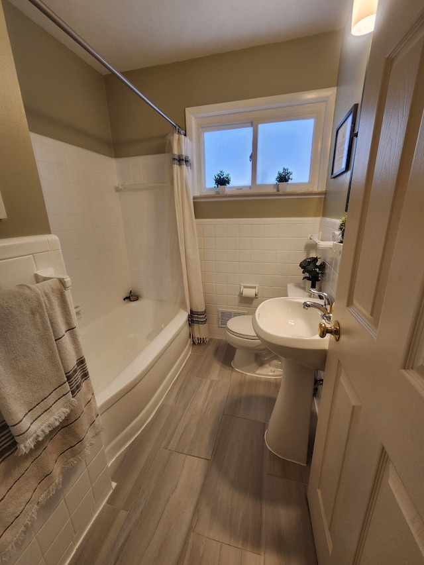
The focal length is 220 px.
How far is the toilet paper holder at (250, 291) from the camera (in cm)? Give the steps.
Opposite edges: (239, 291), (258, 291)
True size ≈ 17.7 cm
Size in the image = 258 - 239 = 19 px
Distance = focal length × true size / size in the image = 220 × 17.7 / 19 = 204.9 cm
